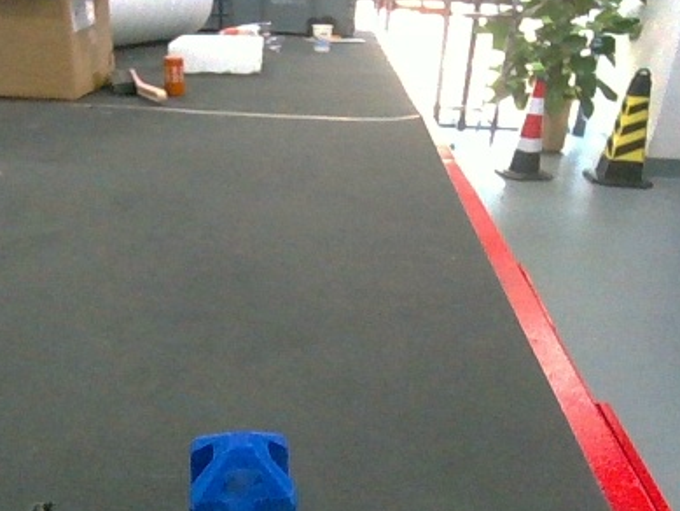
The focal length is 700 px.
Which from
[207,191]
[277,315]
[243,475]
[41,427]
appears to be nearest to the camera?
[243,475]

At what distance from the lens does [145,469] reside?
1.357 ft

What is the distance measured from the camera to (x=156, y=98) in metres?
1.497

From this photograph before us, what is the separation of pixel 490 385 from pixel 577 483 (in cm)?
12.0

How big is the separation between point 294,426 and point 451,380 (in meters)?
0.144

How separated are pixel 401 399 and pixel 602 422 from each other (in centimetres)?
14.4

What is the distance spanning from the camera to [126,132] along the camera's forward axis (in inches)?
49.24

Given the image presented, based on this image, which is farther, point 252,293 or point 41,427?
point 252,293

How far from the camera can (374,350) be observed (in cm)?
58.7

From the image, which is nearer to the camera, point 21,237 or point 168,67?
point 21,237

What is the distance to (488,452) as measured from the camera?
464 millimetres

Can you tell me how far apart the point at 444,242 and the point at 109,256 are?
1.274 feet

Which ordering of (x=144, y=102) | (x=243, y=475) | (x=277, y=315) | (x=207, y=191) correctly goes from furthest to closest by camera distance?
(x=144, y=102), (x=207, y=191), (x=277, y=315), (x=243, y=475)

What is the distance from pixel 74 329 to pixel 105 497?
0.230m

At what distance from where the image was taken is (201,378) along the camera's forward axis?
522 mm

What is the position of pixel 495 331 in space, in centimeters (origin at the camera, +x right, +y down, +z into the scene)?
(14.0, 7.0, 64.1)

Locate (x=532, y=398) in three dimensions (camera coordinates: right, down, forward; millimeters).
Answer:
(146, 109, 534)

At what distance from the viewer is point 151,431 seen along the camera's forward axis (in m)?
0.452

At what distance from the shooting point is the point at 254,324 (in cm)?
61.7

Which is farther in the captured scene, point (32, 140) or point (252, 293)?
point (32, 140)

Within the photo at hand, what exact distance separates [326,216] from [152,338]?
377 mm

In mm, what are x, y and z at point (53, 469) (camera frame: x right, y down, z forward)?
(-177, 132, 407)

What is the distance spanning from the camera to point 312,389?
1.712 ft
